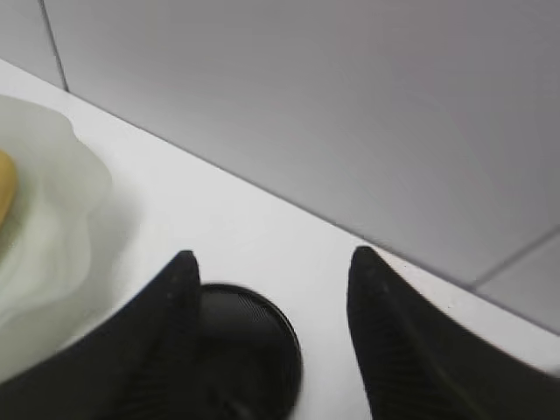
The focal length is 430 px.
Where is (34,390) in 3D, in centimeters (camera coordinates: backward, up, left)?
(-6.0, -2.7, 3.5)

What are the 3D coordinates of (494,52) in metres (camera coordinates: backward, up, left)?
(-0.204, 0.067, -0.100)

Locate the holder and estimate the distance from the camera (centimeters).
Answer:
(255, 351), 26.8 centimeters

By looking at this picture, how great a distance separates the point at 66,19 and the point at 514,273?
0.386 m

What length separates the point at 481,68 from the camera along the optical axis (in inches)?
8.36

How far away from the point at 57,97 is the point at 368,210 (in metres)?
0.295

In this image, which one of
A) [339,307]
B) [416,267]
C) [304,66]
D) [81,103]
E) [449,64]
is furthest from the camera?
[81,103]

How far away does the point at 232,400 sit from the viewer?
24.9 cm

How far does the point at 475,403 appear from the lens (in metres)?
0.057

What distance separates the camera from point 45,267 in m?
0.263

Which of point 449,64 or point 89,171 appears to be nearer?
point 449,64

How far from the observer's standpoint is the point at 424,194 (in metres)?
0.294

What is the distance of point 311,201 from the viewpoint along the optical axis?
35.3cm

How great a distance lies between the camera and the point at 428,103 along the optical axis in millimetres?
239

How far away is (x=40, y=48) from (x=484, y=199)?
0.373m

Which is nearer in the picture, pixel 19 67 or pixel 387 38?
pixel 387 38

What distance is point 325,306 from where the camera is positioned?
29.5 centimetres

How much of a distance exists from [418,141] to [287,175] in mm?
116
